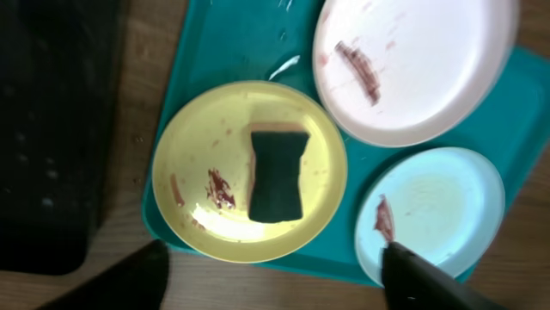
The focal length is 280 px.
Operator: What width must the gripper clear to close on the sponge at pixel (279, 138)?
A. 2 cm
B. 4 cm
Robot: B. 4 cm
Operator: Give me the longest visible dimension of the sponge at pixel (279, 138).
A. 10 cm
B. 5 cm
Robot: A. 10 cm
